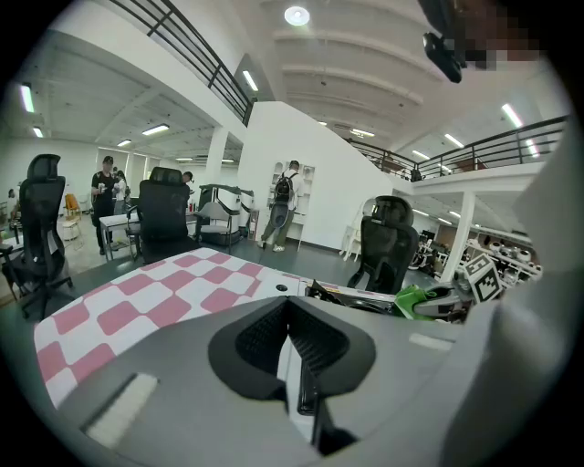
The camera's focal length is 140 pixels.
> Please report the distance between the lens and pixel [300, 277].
0.47 meters.
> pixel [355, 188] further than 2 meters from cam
Yes.
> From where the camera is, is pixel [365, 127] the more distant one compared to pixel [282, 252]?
Yes.
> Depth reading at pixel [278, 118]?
2.94 meters.
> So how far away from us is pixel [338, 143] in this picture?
2.85 meters.
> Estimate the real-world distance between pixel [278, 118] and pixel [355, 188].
2.64 meters.
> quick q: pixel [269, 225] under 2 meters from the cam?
No.
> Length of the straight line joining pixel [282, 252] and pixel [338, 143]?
2.84 meters.
